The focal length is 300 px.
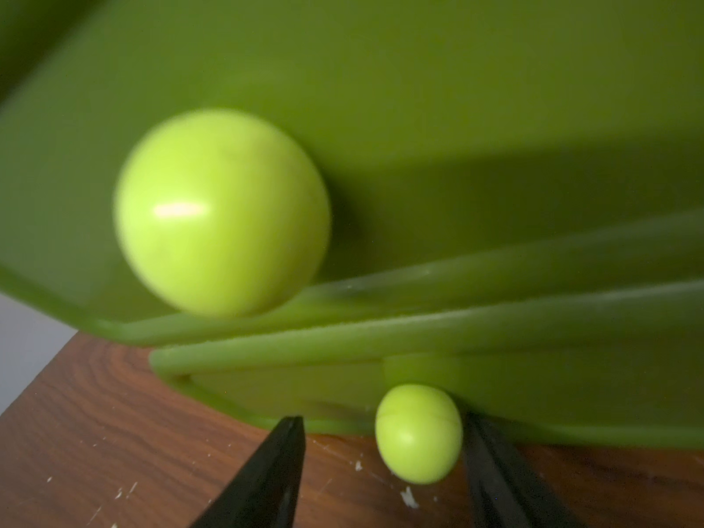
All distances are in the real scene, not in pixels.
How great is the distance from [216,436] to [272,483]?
0.109 m

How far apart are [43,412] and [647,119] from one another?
404mm

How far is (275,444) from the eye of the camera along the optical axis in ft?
0.268

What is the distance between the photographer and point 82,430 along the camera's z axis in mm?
227

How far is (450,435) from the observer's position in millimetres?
69

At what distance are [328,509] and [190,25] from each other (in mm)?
142

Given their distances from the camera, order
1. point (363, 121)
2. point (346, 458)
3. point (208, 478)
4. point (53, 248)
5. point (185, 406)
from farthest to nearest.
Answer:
point (185, 406) > point (208, 478) > point (346, 458) > point (53, 248) > point (363, 121)

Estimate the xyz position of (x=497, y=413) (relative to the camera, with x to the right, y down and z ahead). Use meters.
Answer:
(0.044, 0.042, 0.086)

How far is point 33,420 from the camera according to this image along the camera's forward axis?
0.269m

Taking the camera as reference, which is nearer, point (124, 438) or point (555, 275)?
point (555, 275)

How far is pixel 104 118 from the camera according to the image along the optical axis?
47mm

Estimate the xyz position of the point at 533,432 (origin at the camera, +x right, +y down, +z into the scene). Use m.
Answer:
(0.057, 0.049, 0.089)

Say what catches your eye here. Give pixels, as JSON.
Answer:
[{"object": "bottom drawer", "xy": [574, 402]}]

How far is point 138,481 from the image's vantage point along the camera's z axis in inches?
6.81

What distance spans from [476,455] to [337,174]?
0.072 meters

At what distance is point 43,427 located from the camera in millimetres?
254

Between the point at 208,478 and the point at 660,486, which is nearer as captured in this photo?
the point at 660,486

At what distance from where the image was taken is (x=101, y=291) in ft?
0.256
